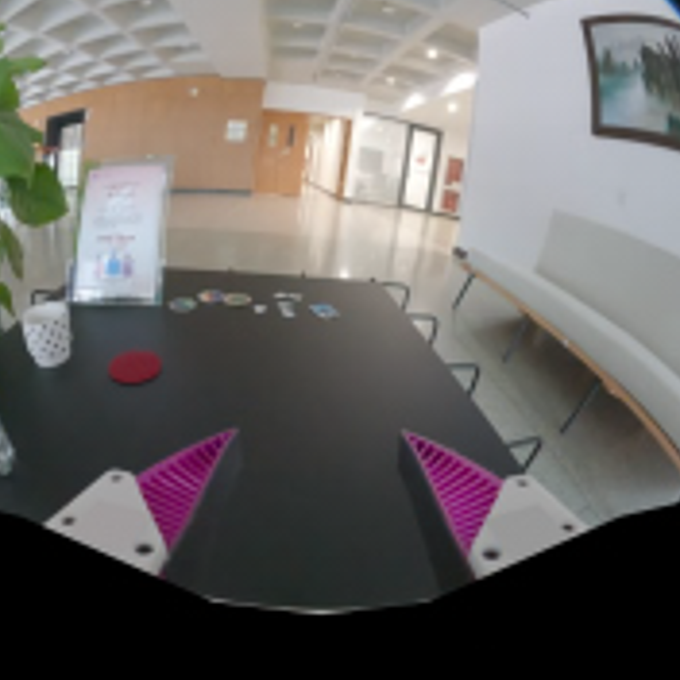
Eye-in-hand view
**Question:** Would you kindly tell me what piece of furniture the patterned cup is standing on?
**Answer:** On the black table

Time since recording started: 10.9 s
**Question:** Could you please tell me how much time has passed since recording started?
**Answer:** 10.9 s

**Question:** Depth-wise, the white wall at pixel column 542, row 148 or point column 156, row 179: which comes first?
**Answer:** point column 156, row 179

**Question:** Estimate the true distance between the white wall at pixel column 542, row 148 and the white cup at pixel column 48, row 334. Report lengths in inches. Leave out the unit.
**Answer:** 119.4

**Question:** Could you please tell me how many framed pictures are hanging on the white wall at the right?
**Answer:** There is one framed picture on that wall.

**Question:** If I'm looking through this camera, how far away is the white sign stand at pixel column 121, row 233 (inches)? Leave out the unit.
**Answer:** 23.3

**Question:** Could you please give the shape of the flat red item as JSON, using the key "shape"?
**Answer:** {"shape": "round"}

**Question:** I want to know how far the white cup at pixel column 48, row 334 is from the camera. Report lengths in inches. Leave out the unit.
**Answer:** 14.3

